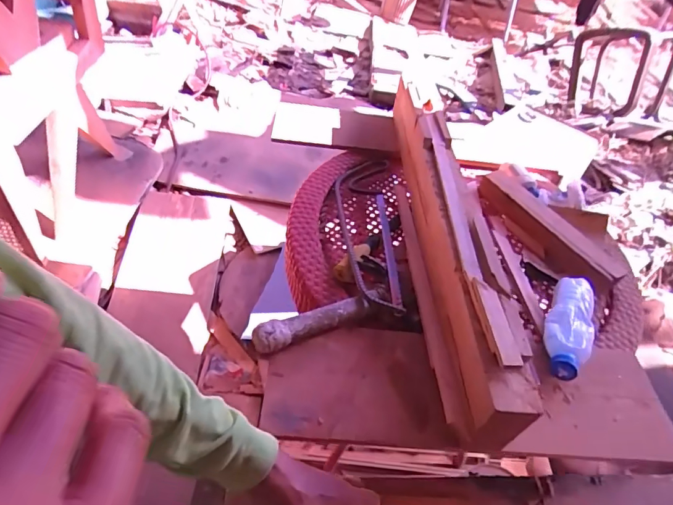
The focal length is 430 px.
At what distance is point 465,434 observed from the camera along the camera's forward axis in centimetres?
44.9

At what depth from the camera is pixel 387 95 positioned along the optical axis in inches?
91.15

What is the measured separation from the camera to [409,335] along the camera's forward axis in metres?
0.57

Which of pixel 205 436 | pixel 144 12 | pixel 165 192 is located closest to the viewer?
pixel 205 436

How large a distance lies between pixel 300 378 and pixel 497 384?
224mm

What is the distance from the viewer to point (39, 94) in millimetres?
1193

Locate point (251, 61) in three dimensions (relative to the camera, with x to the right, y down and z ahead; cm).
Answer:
(-48.3, -108.6, 244.1)

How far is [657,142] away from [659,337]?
3.263ft

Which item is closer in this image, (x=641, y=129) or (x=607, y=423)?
(x=607, y=423)

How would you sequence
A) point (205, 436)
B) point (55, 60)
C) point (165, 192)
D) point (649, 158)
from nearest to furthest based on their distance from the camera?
point (205, 436)
point (55, 60)
point (165, 192)
point (649, 158)

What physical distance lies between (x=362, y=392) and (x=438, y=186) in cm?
30.8

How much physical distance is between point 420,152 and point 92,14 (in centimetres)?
116.4

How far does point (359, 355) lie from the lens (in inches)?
21.46

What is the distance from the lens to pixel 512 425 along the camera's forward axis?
1.387ft

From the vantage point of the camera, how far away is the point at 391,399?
510mm

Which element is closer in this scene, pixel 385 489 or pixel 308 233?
pixel 385 489

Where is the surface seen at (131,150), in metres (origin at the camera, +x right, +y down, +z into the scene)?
(-0.788, -0.392, 1.648)

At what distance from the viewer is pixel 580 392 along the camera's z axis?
544mm

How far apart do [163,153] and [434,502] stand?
1559 millimetres

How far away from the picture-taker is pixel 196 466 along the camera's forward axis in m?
0.38

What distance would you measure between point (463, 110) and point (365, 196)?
2084 millimetres

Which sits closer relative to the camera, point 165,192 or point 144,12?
point 165,192

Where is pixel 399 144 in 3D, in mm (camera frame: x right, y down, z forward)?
(129, -220, 873)
